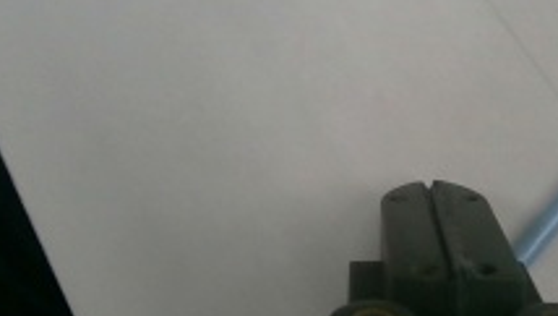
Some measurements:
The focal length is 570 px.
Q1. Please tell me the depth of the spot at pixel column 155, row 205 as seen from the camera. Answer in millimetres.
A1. roughly 126 mm

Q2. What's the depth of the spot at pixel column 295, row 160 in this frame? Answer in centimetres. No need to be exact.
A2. roughly 12 cm

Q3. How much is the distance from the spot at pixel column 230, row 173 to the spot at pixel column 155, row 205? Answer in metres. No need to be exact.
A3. roughly 0.02 m

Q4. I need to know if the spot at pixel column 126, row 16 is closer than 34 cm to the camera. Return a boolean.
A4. true

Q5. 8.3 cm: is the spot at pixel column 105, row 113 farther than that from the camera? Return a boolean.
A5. true

